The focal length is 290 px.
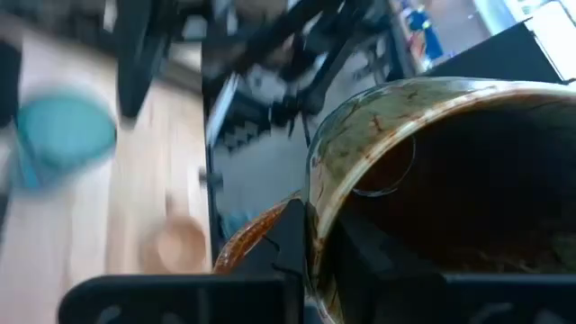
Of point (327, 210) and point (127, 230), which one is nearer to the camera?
point (327, 210)

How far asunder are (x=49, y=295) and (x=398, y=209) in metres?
0.440

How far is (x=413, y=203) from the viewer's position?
0.166 meters

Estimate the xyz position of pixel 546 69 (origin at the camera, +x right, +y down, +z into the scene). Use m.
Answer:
(1.700, -0.631, 1.911)

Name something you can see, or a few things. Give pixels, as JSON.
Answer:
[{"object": "brown handle", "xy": [247, 241]}]

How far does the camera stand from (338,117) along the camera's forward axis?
4.67 inches

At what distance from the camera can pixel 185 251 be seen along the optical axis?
508 mm

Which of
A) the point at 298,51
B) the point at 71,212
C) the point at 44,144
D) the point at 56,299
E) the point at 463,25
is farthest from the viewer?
the point at 463,25

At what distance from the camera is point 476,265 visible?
0.135m

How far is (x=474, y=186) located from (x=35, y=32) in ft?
2.122

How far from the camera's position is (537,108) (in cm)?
9.6

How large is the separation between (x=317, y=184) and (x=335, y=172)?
11 mm

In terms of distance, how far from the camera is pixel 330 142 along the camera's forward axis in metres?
0.106

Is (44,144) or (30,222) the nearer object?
(44,144)

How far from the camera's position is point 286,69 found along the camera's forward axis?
6.048 ft

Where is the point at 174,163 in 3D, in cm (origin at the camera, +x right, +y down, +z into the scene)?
(-23.2, -0.3, 58.0)

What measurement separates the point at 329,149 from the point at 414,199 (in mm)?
90

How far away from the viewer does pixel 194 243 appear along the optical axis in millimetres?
501
